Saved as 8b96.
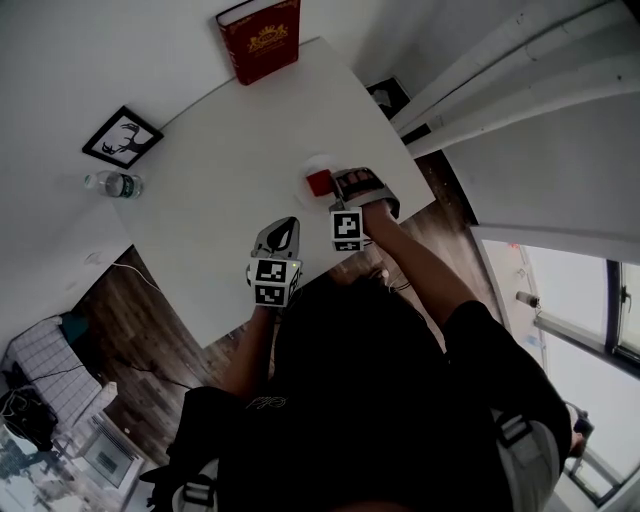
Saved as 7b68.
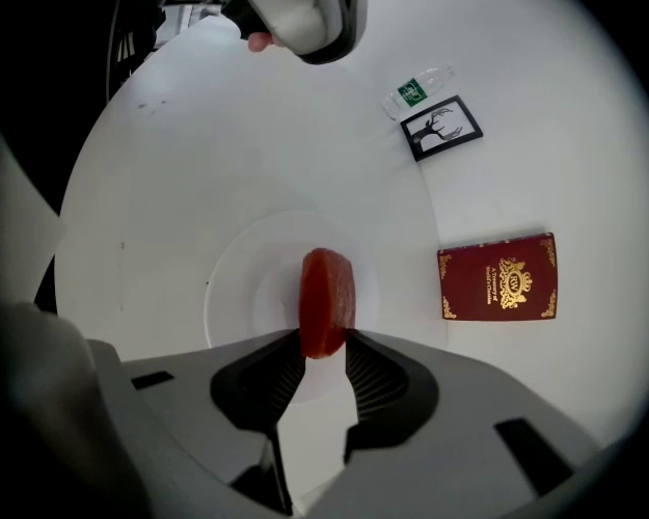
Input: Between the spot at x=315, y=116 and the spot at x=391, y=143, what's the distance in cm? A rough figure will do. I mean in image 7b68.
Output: 22 cm.
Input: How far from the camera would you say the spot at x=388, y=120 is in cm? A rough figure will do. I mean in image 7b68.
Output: 32 cm.
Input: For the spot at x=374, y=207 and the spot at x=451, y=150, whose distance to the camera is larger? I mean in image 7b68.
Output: The spot at x=451, y=150.
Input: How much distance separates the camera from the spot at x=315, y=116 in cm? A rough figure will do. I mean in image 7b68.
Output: 15 cm.
